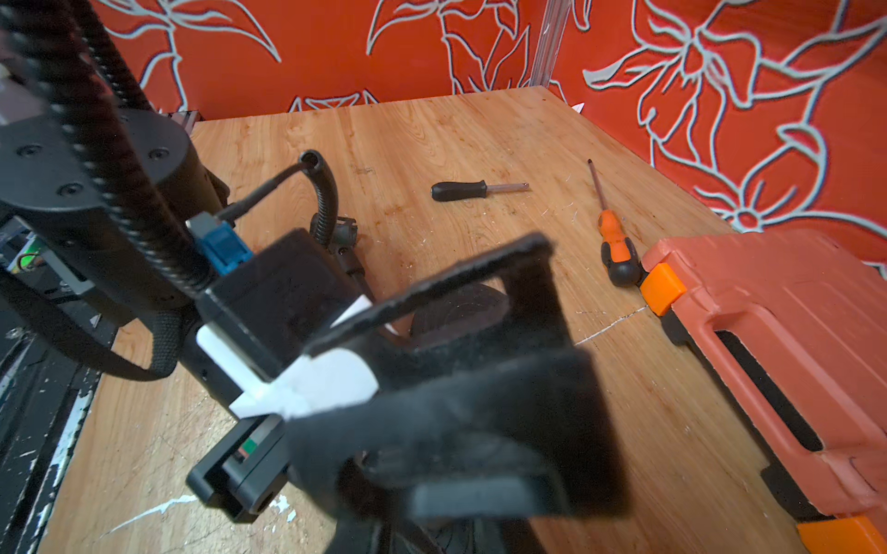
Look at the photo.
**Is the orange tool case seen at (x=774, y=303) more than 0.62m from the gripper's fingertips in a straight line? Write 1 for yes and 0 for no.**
0

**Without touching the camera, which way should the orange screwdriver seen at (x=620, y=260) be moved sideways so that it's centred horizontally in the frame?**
Left.

